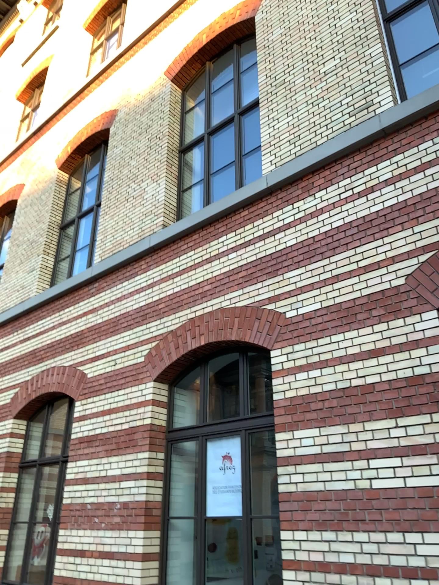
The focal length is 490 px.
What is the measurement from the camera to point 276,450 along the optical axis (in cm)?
426

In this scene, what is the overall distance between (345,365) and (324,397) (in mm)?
323

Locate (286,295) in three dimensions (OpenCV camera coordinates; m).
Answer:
(0.66, 0.08, 4.75)

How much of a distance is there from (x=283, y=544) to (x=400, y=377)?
1680 millimetres

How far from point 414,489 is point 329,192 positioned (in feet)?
9.05

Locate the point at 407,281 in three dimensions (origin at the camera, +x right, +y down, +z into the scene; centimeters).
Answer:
(154, -4, 396)

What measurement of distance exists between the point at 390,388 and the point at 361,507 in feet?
2.97

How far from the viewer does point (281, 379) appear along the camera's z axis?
177 inches

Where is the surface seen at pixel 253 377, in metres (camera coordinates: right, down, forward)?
(0.36, 0.93, 4.97)

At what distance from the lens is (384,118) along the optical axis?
15.1 ft

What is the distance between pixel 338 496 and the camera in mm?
3756

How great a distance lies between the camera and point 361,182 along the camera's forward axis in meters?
4.60

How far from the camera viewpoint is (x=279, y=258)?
494cm

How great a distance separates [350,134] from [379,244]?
128 centimetres

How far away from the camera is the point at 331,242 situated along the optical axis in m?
4.62

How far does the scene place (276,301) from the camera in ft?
15.7

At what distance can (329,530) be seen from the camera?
3.72m
